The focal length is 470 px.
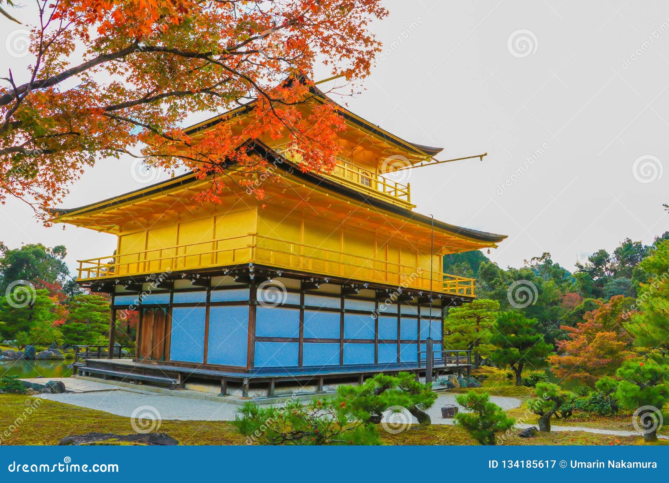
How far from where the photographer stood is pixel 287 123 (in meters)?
9.41

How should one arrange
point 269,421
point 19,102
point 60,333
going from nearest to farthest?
point 269,421, point 19,102, point 60,333

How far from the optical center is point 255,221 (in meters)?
14.7

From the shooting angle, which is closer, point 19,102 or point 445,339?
point 19,102

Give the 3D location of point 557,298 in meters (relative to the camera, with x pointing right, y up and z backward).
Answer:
(20.84, -5.35, -43.53)

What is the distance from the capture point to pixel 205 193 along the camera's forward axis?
11.2m

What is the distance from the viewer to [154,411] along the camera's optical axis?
10867 millimetres

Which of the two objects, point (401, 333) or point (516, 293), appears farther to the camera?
point (516, 293)

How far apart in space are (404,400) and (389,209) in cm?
1052

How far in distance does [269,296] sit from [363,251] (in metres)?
5.79

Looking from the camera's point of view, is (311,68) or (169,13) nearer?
(169,13)

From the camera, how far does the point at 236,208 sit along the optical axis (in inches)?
611

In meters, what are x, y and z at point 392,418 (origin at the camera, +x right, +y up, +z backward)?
(1.28, -3.93, -10.30)

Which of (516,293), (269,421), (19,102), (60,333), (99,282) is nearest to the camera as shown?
(269,421)

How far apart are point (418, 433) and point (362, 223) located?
1071 centimetres

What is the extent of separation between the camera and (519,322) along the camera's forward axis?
21219 millimetres

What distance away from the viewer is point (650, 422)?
7.90m

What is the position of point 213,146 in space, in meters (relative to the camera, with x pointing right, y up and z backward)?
(-2.58, 2.04, -9.97)

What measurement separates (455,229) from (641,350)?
8316mm

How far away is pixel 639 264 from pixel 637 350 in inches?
121

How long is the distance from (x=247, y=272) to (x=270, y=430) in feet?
25.5

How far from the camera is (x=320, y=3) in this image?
29.1 ft

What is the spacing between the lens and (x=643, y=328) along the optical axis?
554 inches
